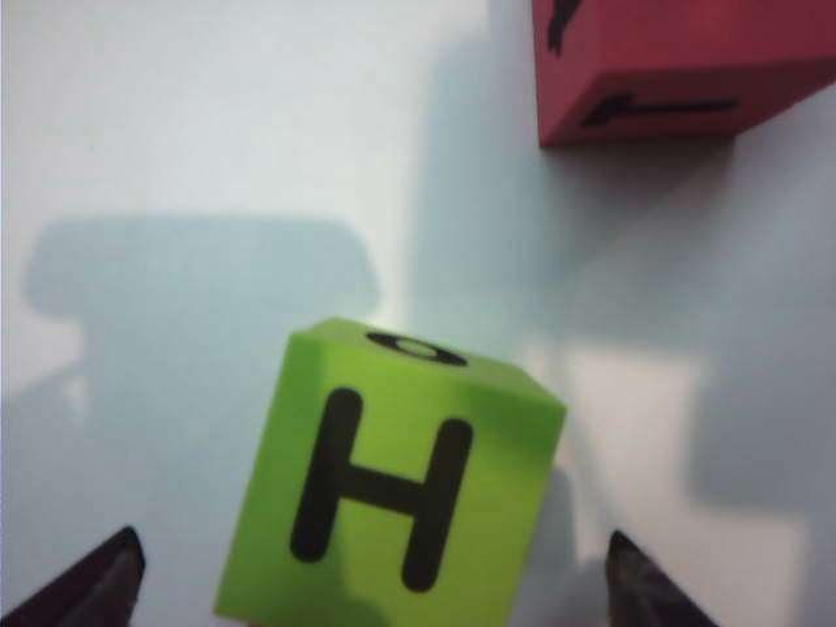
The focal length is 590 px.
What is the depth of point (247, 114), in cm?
14.9
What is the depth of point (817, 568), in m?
0.156
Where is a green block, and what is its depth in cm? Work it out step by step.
Position in the image: (401, 470)
Edges: (257, 459), (531, 536)
Size in the image = √((531 - 257)² + (536 - 459)²) = 285 px
True size ≈ 5.0 cm
Distance = focal length · true size / size in the image = 590 · 5.0 / 285 = 10.4 cm
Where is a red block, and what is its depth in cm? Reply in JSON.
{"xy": [628, 68], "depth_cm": 9.9}
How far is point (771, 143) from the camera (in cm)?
15.1
